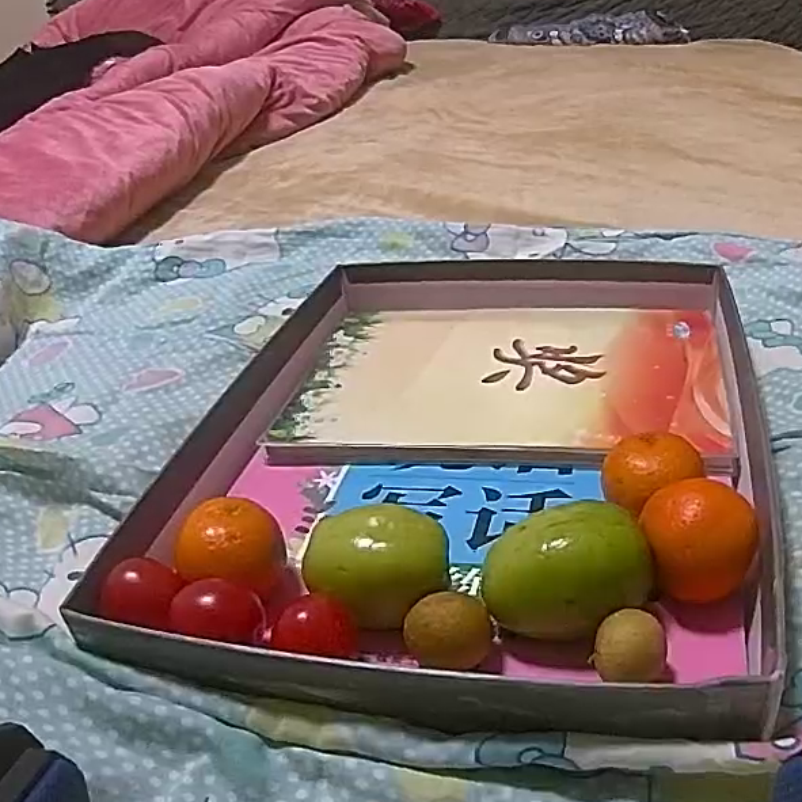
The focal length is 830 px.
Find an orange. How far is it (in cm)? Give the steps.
Location: (698, 523)
Edges: (687, 480), (720, 599)
Apparent size = √((720 - 687)² + (599 - 480)²) = 123 px
Real size ≈ 3.9 cm
Distance from the camera = focal length · real size / apparent size = 830 · 3.9 / 123 = 26.3 cm
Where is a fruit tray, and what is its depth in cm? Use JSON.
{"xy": [297, 437], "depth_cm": 36.5}
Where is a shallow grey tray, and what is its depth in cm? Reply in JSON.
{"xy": [411, 694], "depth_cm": 22.8}
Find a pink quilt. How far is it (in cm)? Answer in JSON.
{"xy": [259, 26], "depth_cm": 138.1}
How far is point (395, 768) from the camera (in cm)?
23.1
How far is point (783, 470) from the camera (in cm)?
32.1
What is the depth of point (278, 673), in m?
0.236
